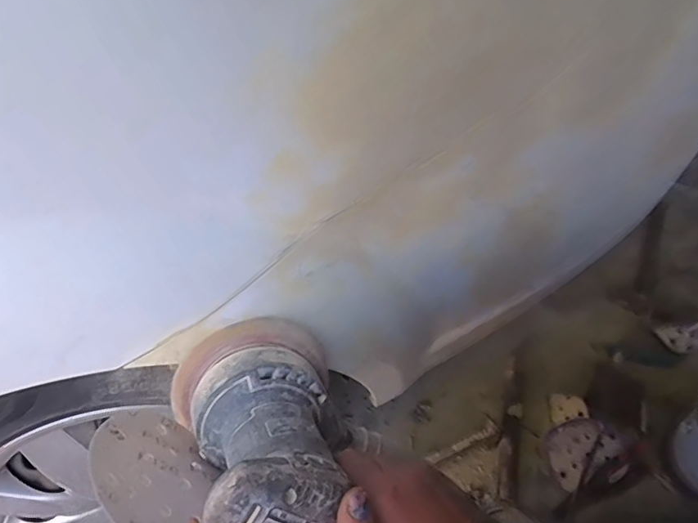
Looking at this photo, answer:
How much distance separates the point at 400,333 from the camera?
0.621 meters

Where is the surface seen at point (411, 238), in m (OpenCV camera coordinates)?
(0.060, -0.021, 0.535)

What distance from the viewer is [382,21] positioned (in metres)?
0.402

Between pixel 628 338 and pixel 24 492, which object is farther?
pixel 628 338

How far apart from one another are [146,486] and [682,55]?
1.934 ft

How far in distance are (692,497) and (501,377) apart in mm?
355

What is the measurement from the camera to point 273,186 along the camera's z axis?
16.56 inches

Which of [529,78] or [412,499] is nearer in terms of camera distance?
[412,499]

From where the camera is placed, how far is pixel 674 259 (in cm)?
129.8

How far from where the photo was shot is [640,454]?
92.1cm

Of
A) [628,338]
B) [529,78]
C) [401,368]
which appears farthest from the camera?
[628,338]

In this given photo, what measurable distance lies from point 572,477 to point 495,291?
0.448 m

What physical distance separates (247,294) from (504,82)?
32.0 cm

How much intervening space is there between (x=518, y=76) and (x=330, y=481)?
41.5 centimetres

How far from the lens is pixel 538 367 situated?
1.152 m

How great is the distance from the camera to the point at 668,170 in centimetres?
67.9

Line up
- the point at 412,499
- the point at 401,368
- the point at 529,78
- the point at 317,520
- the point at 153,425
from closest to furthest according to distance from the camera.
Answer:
the point at 317,520, the point at 412,499, the point at 153,425, the point at 529,78, the point at 401,368

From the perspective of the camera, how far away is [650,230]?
1.349 meters

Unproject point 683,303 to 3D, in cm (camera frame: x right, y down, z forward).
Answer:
(71.2, 9.7, 119.4)

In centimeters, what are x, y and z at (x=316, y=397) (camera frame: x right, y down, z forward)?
(-2.8, 11.3, 42.5)

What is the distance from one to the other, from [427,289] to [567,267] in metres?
0.220

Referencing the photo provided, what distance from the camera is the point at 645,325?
45.77 inches

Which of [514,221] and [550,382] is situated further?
[550,382]
